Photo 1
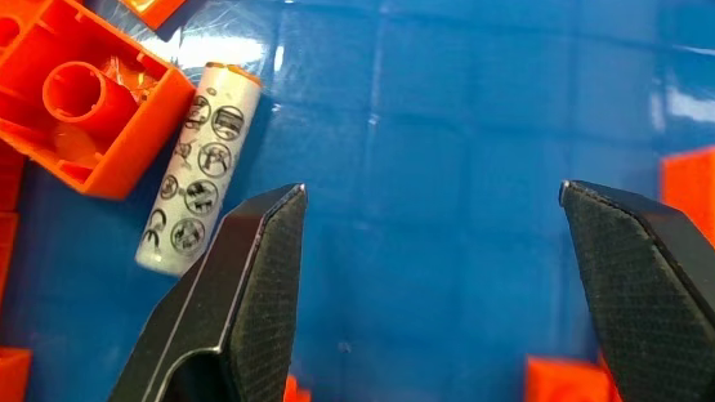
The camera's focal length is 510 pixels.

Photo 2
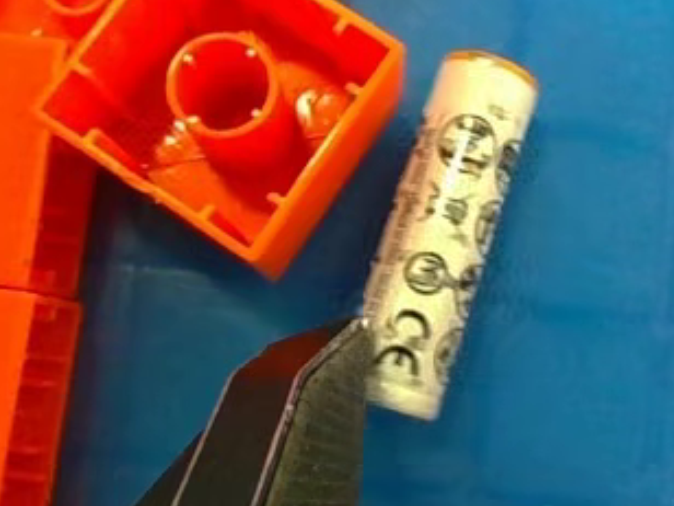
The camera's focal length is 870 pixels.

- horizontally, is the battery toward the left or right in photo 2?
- right
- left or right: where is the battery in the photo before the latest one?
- left
